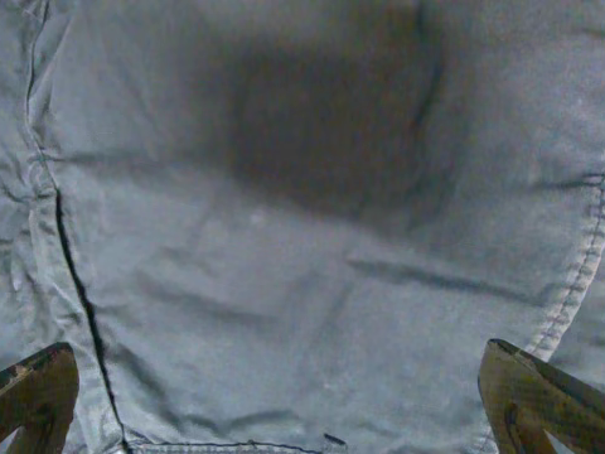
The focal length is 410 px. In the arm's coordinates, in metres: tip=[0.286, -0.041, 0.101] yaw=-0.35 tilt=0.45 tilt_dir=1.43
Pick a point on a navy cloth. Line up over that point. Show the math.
Navy cloth: pixel (271, 196)
Where the gripper would land: (297, 297)
Offset right in the image ≈ -0.013 m
Offset up in the image ≈ 0.051 m
Image right, in the arm's axes = (cos(yaw), sin(yaw)) = (cos(-0.35), sin(-0.35)) = (0.939, -0.343)
Image up, in the arm's axes = (-sin(yaw), cos(yaw)) = (0.343, 0.939)
Move = offset right * image right + offset up * image up = -0.013 * (0.939, -0.343) + 0.051 * (0.343, 0.939) = (0.005, 0.052) m
Target = tip + move = (0.286, -0.041) + (0.005, 0.052) = (0.291, 0.011) m
Distance to move = sqrt(0.005^2 + 0.052^2) = 0.052 m
Lined up before moving (within 0.02 m)? 0.052 >= 0.02, so no
